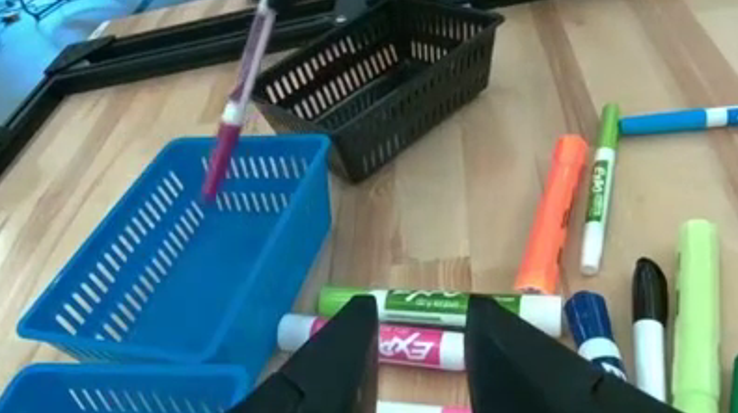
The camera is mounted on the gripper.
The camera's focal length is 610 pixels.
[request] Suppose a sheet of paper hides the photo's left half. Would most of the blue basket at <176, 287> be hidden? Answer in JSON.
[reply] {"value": "yes"}
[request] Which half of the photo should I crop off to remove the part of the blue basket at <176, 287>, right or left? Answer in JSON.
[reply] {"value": "left"}
